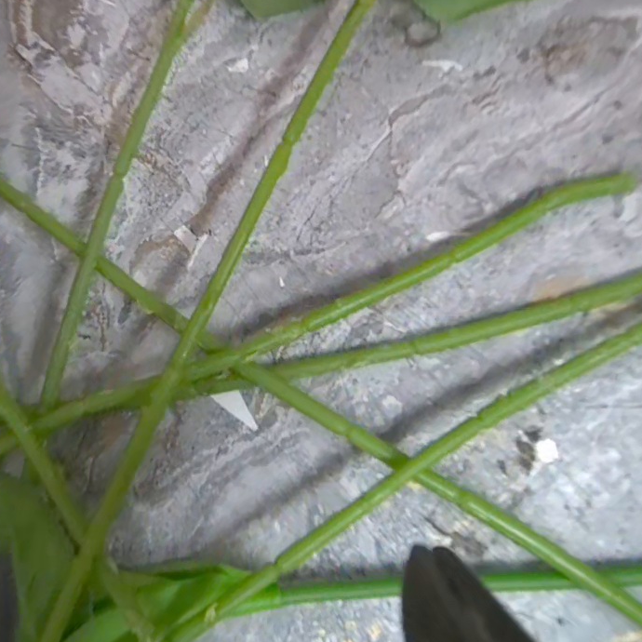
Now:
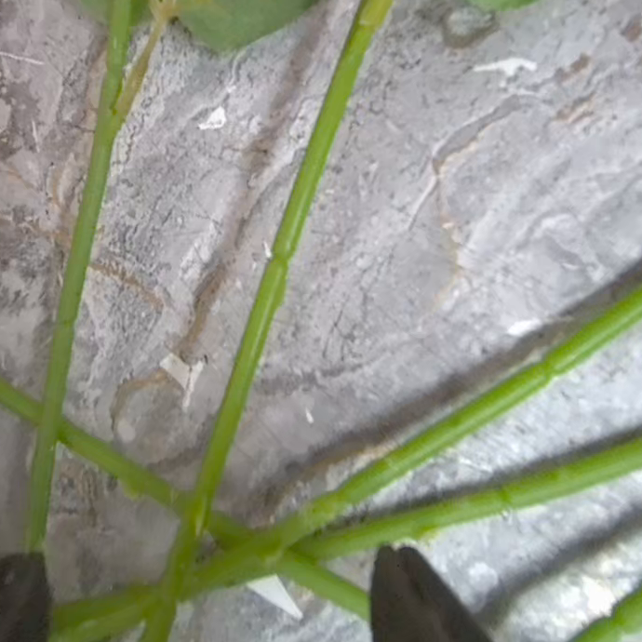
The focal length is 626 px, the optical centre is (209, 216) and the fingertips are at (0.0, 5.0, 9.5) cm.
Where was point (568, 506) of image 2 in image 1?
[454, 360]
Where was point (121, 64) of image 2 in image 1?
[188, 4]
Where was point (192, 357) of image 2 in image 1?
[199, 230]
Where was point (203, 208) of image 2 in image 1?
[223, 126]
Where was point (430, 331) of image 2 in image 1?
[374, 231]
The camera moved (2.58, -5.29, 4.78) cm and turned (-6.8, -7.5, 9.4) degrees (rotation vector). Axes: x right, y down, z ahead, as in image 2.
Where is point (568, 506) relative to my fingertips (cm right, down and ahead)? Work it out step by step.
Same point in image 1: (454, 360)
Lens distortion: small
With the camera's turn undone = (454, 360) rotated by (6.8, 7.5, -9.4) degrees = (564, 240)
Disparity in y = 240 - 506 = -266 px
Pixels from centre = 240 - 216 = 24 px
Depth = (focal length * move down - pixels from centre * move ahead) / disparity = (626 * (-5.29) - 24 * 4.78) / (-266) = (-3311.54 - 114.72) / (-266) = -3426.26 / (-266) = 12.9 cm
Right of the camera ~ 7.4 cm
Down from the camera ~ 5.6 cm
Offset = (right, down, depth) - fingertips = (7.4, 5.6, 12.9) - (0.0, 5.0, 9.5) = (7.4, 0.6, 3.4) cm
Between the fingers? no
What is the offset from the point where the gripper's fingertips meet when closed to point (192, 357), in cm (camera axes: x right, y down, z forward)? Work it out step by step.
Same point in image 1: (199, 230)
Lens distortion: small
With the camera's turn undone = (199, 230) rotated by (6.8, 7.5, -9.4) degrees = (277, 150)
Disparity in y = 150 - 357 = -207 px
Pixels from centre = 150 - 216 = -66 px
Depth = (focal length * move down - pixels from centre * move ahead) / disparity = (626 * (-5.29) - (-66) * 4.78) / (-207) = (-3311.54 - (-315.48)) / (-207) = -2996.06 / (-207) = 14.5 cm
Right of the camera ~ -0.4 cm
Down from the camera ~ 3.0 cm
Offset = (right, down, depth) - fingertips = (-0.4, 3.0, 14.5) - (0.0, 5.0, 9.5) = (-0.4, -2.0, 5.0) cm
Between the fingers? no
